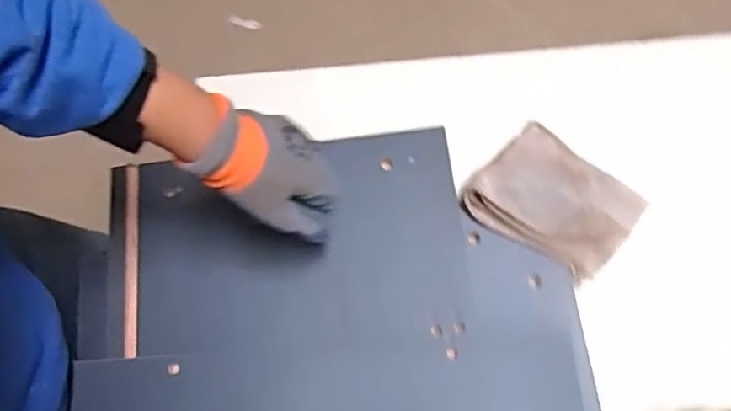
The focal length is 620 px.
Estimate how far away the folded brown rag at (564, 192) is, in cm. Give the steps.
Edge pixels: (490, 160), (616, 250)
Actual span ~ 14.8 cm
Span in pixels = sqrt((616 - 490)**2 + (250 - 160)**2) = 155 px
Distance from the camera = focal length * actual span / span in pixels = 620 * 14.8 / 155 = 59.2 cm
